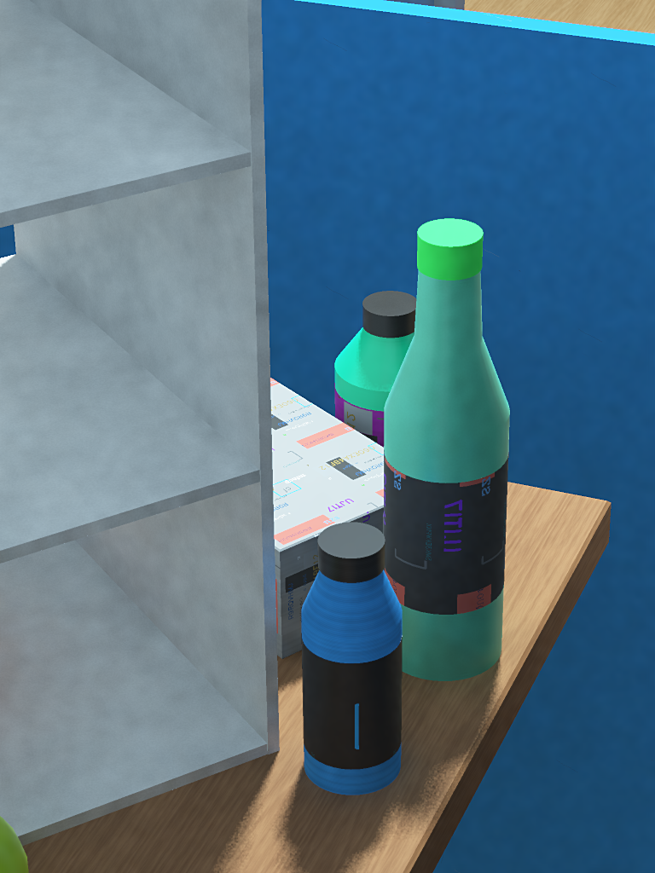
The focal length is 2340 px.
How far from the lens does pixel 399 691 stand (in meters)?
1.072

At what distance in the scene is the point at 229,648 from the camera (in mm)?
1115

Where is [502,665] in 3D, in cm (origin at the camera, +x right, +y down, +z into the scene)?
(8.8, 11.5, 117.0)

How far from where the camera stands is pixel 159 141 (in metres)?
0.965

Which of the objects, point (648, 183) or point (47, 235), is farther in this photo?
point (648, 183)

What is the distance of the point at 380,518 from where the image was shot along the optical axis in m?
1.180

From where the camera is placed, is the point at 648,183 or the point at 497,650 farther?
the point at 648,183

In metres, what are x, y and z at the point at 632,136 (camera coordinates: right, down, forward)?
(0.195, -0.192, 1.495)

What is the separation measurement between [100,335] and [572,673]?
68.2 cm

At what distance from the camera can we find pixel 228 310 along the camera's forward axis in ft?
3.329

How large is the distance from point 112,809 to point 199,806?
1.59 inches

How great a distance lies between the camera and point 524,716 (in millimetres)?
1753

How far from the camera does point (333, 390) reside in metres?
1.675

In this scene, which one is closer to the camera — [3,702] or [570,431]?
[3,702]

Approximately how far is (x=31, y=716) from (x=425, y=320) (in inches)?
10.63

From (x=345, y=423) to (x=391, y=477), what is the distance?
0.493 ft

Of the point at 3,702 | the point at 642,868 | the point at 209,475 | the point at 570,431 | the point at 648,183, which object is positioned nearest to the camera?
the point at 209,475

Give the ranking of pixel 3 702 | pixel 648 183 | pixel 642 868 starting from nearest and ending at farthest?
pixel 3 702 → pixel 648 183 → pixel 642 868

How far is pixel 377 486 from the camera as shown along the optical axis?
1.194 meters

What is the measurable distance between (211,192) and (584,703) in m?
0.824

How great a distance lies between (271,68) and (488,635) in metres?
0.551

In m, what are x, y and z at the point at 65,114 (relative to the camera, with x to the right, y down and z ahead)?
(-0.111, -0.137, 0.991)

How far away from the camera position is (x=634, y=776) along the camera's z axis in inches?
68.53
